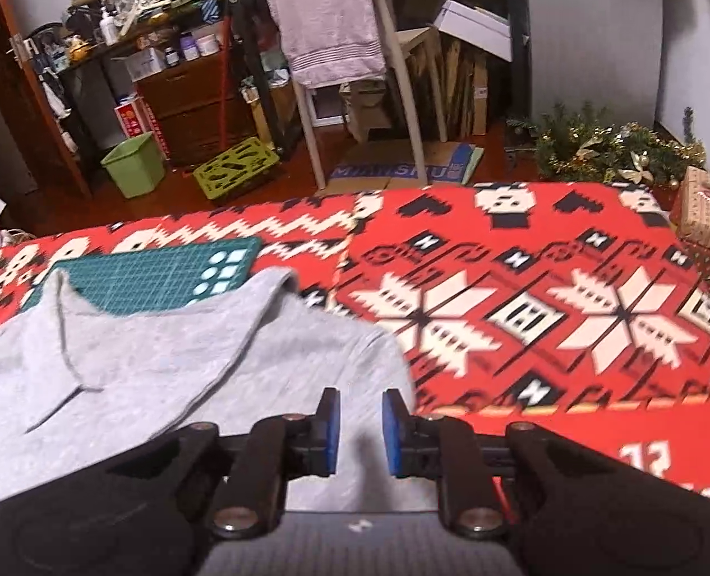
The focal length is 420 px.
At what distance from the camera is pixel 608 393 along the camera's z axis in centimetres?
18.6

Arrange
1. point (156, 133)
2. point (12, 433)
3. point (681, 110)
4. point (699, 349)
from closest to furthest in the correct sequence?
1. point (699, 349)
2. point (12, 433)
3. point (681, 110)
4. point (156, 133)

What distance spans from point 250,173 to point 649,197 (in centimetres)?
136.3

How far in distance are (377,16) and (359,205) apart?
0.80 meters

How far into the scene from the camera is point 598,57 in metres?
1.07

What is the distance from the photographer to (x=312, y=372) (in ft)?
0.77

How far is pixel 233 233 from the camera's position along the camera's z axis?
37.5 cm

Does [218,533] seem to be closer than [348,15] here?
Yes

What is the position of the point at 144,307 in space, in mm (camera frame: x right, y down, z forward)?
(-176, 15, 321)

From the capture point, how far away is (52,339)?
0.29 metres

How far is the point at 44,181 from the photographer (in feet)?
7.37

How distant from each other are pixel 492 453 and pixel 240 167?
5.138 ft

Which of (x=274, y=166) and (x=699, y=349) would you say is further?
(x=274, y=166)

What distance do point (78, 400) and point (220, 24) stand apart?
163.1 cm

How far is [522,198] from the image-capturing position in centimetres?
32.6

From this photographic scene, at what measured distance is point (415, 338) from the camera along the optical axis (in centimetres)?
24.5

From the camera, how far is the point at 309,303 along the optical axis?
28.5 centimetres

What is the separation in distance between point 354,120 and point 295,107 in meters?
0.33

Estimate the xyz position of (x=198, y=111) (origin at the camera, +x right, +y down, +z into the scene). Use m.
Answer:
(-0.685, -0.773, 1.632)

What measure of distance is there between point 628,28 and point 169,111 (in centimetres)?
187.1

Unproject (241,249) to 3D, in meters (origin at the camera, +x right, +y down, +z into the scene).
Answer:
(-0.097, -0.034, 0.350)

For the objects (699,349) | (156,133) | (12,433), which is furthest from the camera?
(156,133)
